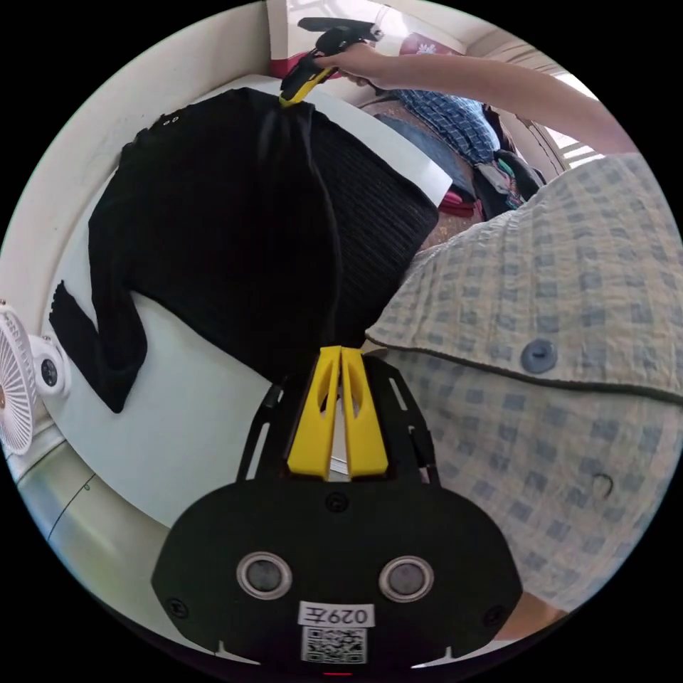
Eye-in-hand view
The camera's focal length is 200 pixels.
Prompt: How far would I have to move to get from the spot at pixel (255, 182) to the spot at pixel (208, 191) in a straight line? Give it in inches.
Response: I'd say 2.6 inches.

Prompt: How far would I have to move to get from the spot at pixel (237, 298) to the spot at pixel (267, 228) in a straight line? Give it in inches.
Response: I'd say 3.6 inches.

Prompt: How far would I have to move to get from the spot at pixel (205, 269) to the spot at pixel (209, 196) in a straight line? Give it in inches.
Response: I'd say 4.0 inches.

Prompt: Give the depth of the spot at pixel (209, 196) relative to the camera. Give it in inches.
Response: About 6.9 inches from the camera.

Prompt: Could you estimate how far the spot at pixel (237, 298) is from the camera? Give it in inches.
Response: Its depth is about 8.4 inches.

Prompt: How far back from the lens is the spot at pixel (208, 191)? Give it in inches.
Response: About 6.8 inches.

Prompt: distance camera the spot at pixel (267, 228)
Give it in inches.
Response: Looks like 8.2 inches.

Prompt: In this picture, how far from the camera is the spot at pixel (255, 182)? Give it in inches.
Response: Approximately 7.3 inches.

